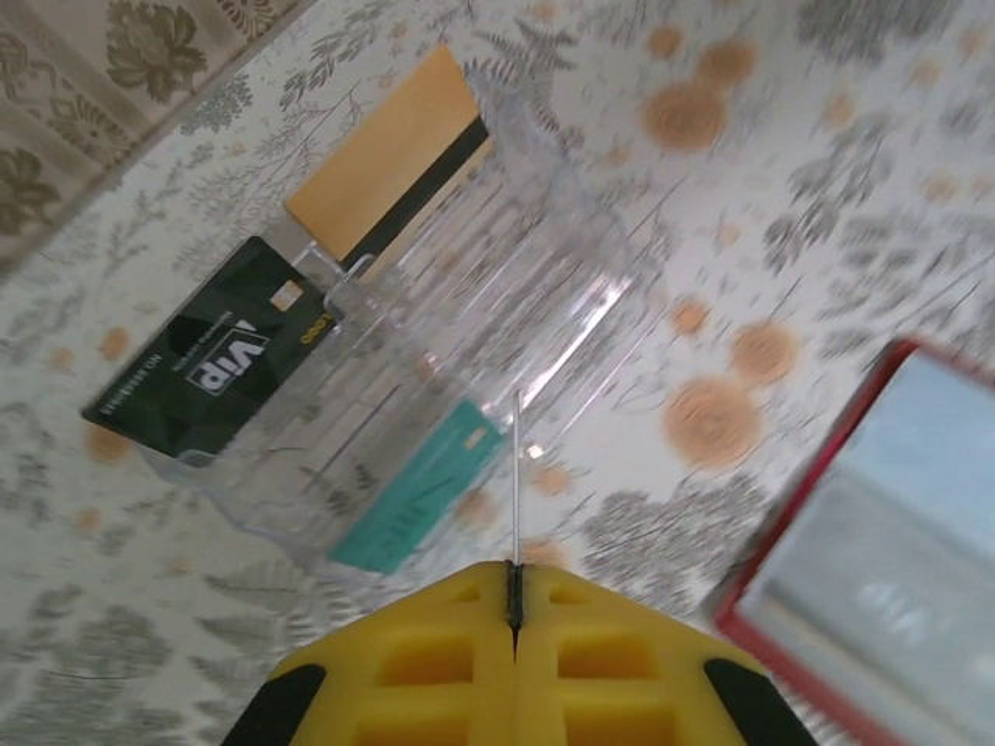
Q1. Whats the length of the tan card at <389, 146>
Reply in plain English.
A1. In real life, the tan card at <389, 146> is about 0.087m long.

